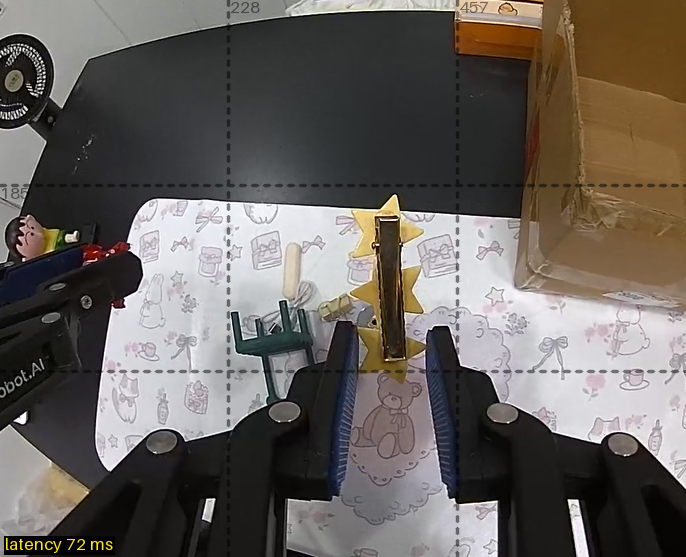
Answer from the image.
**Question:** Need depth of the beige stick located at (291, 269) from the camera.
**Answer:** roughly 0.432 metres

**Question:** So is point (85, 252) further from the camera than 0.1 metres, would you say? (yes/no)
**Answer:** yes

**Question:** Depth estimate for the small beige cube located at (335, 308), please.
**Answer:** roughly 0.411 metres

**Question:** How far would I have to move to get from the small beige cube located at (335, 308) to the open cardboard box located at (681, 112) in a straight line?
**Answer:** roughly 0.504 metres

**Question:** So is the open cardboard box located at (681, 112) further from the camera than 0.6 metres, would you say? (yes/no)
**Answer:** no

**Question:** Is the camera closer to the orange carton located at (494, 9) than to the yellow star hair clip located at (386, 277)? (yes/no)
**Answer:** no

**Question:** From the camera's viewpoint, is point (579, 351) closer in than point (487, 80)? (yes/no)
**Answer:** yes

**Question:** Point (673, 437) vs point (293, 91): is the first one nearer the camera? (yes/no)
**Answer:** yes

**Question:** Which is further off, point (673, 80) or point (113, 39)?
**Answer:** point (113, 39)

